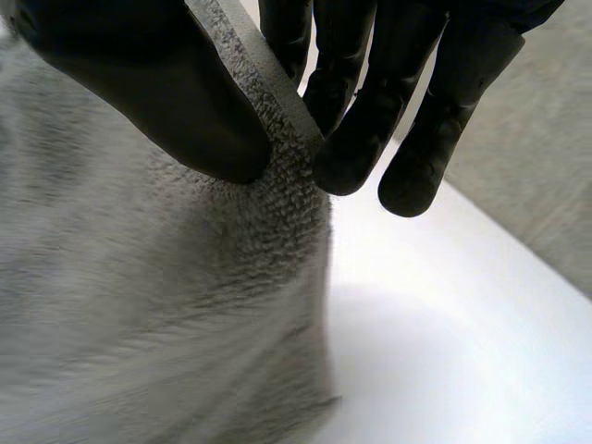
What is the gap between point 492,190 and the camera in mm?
575

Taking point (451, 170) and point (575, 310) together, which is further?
point (451, 170)

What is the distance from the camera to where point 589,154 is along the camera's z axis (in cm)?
46.9

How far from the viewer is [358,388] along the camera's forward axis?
0.306 meters

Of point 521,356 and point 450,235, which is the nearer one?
point 521,356

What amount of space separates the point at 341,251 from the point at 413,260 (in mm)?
90

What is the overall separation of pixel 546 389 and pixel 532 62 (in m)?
0.444

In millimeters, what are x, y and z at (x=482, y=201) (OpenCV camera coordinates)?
(308, -29, 589)

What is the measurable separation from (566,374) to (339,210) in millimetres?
294

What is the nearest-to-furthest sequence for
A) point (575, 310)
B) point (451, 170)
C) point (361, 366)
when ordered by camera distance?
point (361, 366)
point (575, 310)
point (451, 170)

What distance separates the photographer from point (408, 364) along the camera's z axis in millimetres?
328

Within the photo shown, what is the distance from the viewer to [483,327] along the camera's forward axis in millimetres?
380

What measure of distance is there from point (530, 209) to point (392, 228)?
22.5cm

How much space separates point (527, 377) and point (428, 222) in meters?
0.223

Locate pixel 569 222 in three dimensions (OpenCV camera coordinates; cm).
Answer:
(37.5, 0.5, 48.9)

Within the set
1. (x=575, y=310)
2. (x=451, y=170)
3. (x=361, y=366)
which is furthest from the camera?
(x=451, y=170)

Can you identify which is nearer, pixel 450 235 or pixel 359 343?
pixel 359 343

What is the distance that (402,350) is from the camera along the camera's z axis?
34.0cm

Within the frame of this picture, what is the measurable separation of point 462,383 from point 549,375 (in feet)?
0.334

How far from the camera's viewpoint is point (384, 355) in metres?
0.332

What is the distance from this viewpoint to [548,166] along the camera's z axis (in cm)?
50.9

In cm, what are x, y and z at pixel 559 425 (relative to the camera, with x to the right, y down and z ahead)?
(22.9, 17.8, 31.0)

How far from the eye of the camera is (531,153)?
1.728 feet
